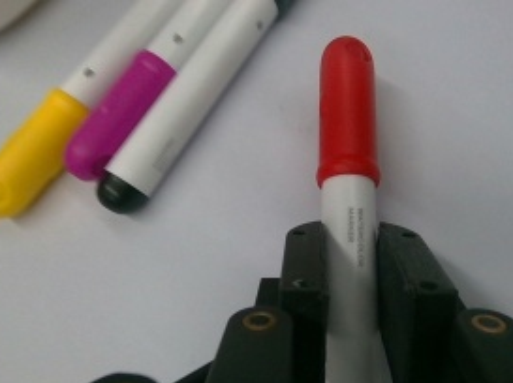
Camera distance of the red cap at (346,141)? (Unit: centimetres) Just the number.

9.8

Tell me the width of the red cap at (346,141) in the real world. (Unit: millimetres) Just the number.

14

